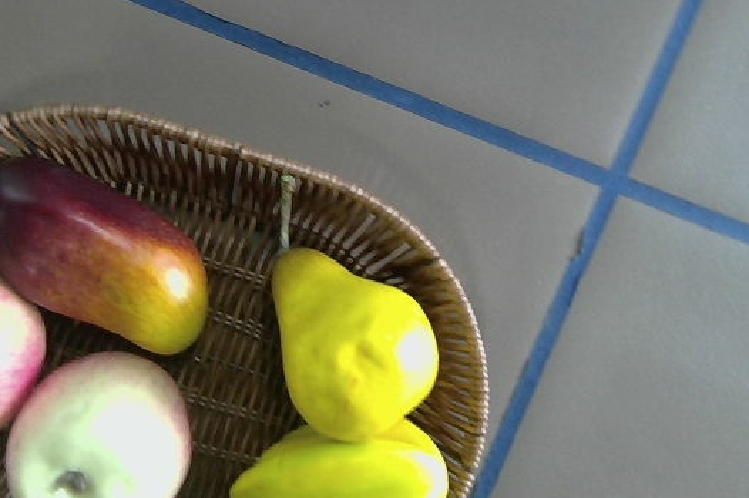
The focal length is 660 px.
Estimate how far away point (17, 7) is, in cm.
34.8
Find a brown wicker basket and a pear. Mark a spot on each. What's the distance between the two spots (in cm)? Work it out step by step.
Brown wicker basket: pixel (214, 185), depth ≈ 32.6 cm
Pear: pixel (359, 342), depth ≈ 27.0 cm
Offset across the image ≈ 9.5 cm
Depth offset = 32.6 − 27.0 = 5.6 cm
Straight-line distance = √(offset across the image² + depth offset²) = √(9.5² + 5.6²) = 11.0 cm
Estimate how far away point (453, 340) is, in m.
0.317
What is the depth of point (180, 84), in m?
0.349
